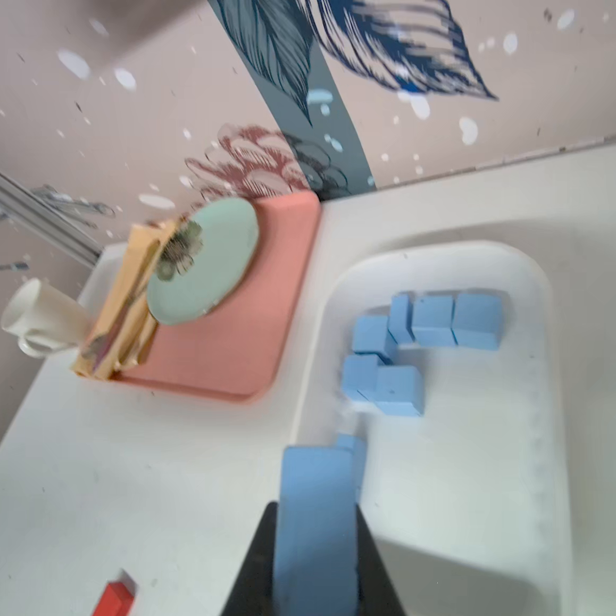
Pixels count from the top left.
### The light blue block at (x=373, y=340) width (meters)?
I'd say 0.037 meters.

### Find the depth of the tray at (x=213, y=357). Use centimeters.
Estimated at 42.8 centimeters.

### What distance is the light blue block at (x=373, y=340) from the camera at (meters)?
The camera is 0.301 meters from the light blue block at (x=373, y=340).

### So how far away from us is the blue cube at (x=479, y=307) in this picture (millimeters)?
That's 270 millimeters.

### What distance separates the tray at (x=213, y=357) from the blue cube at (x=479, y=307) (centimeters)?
About 29.4 centimeters apart.

